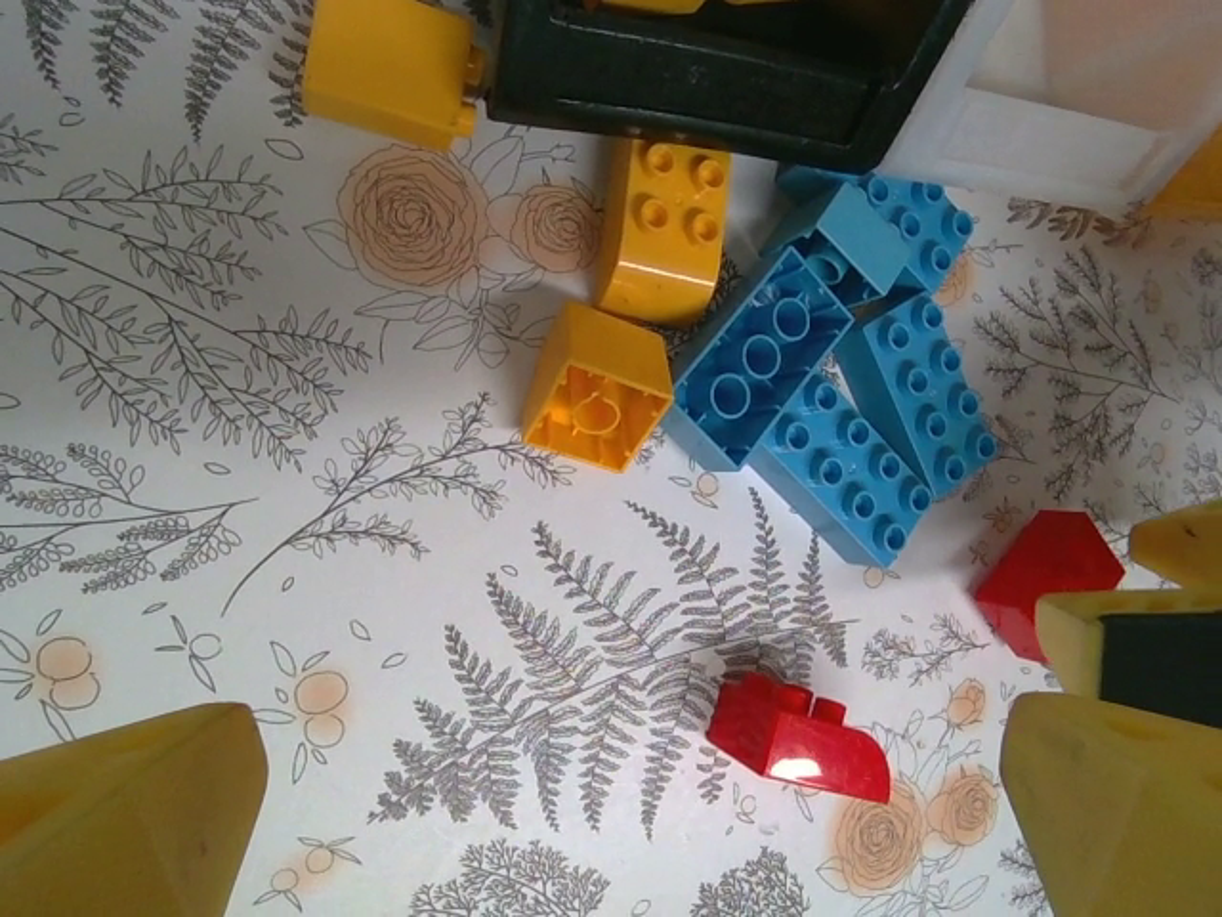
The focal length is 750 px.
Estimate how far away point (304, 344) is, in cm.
19.3
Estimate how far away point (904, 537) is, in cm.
23.5
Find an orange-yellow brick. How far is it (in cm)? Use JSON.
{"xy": [669, 190], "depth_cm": 21.2}
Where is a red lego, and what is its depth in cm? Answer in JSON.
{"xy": [766, 725], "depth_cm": 21.1}
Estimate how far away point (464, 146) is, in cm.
21.0
